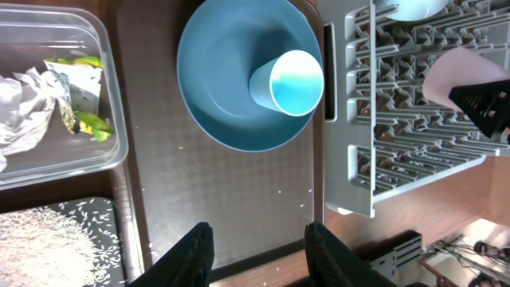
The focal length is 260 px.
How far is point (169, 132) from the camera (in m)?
0.335
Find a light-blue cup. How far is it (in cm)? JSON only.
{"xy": [288, 80], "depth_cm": 34.8}
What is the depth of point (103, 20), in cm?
28.7
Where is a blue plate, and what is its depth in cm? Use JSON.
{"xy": [241, 32], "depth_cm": 35.5}
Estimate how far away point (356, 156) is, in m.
0.402
